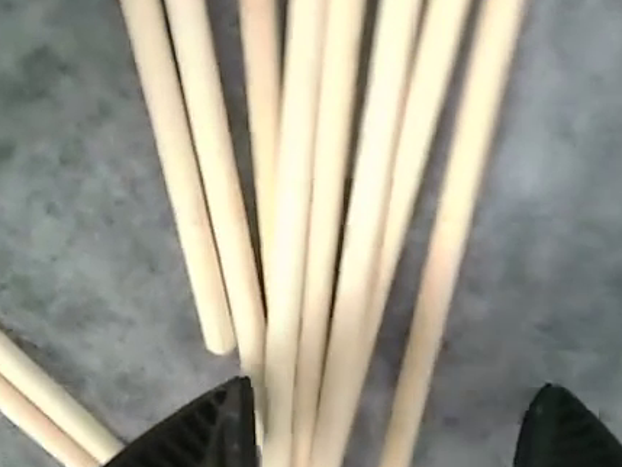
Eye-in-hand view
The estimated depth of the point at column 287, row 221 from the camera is 112 mm.
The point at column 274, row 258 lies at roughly 115 mm from the camera.
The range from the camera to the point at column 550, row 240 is 118 mm.
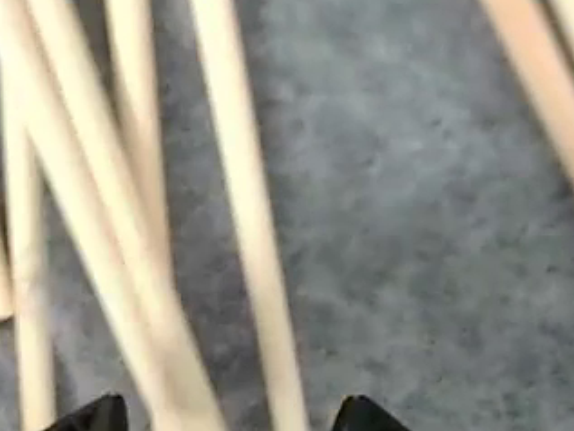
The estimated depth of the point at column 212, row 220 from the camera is 134 mm.
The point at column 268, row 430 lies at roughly 147 mm from the camera.
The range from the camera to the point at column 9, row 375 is 140 mm.
